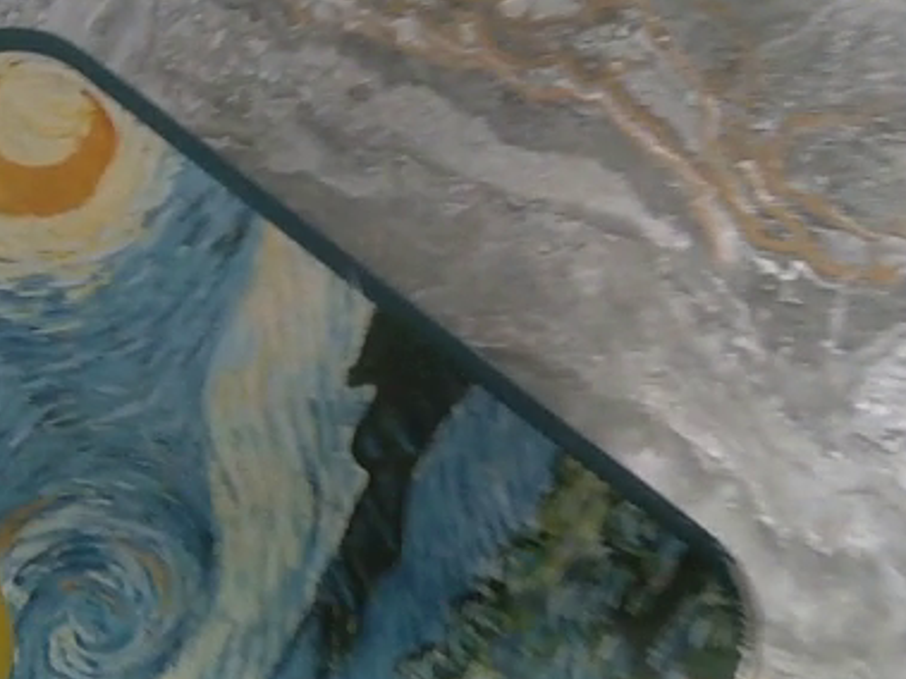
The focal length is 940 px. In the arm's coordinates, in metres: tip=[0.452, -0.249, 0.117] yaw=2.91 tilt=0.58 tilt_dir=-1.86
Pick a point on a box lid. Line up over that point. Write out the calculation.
Box lid: at (106, 476)
Spot straight below the gripper: (448, 567)
Offset right in the image ≈ -0.043 m
Offset up in the image ≈ 0.011 m
Image right, in the arm's axes = (cos(yaw), sin(yaw)) = (cos(2.91), sin(2.91)) = (-0.973, 0.230)
Image up, in the arm's axes = (-sin(yaw), cos(yaw)) = (-0.230, -0.973)
Move = offset right · image right + offset up · image up = -0.043 · (-0.973, 0.230) + 0.011 · (-0.230, -0.973) = (0.039, -0.021) m
Goal = tip + move = (0.452, -0.249) + (0.039, -0.021) = (0.491, -0.270) m
Length of the move = √(0.039² + (-0.021)²) = 0.044 m
Lined up before the move (within 0.02 m)? 0.044 ≥ 0.02, so no
